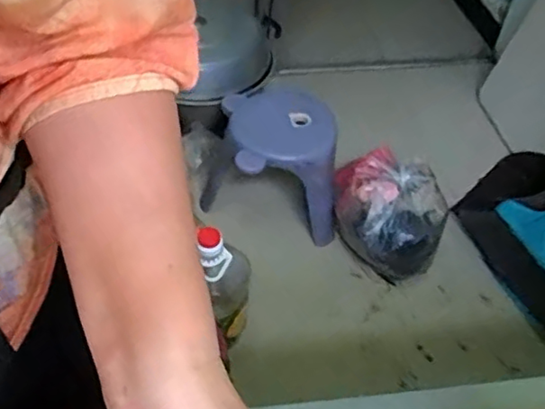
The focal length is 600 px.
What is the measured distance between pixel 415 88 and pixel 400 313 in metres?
0.770

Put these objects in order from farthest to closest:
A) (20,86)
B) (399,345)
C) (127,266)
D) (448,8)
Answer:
(448,8), (399,345), (20,86), (127,266)

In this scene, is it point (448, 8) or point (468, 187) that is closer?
point (468, 187)

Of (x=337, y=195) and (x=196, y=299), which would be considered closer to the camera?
(x=196, y=299)

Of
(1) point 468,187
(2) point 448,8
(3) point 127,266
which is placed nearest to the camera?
(3) point 127,266

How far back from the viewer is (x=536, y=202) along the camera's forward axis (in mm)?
1338

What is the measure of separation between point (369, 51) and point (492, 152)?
1.984 feet

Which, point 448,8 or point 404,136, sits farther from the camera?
point 448,8

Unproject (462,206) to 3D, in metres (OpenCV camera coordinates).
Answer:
(0.448, 0.007, 1.464)

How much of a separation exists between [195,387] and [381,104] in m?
1.681

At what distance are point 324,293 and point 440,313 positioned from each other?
25.5 cm

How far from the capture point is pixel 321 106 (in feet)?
4.387

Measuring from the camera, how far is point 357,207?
1303 millimetres

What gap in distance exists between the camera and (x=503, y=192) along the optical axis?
1.460 m

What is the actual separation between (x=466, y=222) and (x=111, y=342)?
130.6 cm

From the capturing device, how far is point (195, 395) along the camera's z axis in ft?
0.743

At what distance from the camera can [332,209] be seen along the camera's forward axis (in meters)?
1.356

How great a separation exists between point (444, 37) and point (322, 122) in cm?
77.9

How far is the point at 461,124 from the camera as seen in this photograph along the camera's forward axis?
169.1 centimetres

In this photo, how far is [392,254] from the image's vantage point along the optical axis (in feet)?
4.162

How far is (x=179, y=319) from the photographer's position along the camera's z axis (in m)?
0.244

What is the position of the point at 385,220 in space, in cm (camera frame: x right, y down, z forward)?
(23.0, 3.4, 126.1)

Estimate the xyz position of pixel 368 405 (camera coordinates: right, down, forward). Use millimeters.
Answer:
(62, 131, 391)
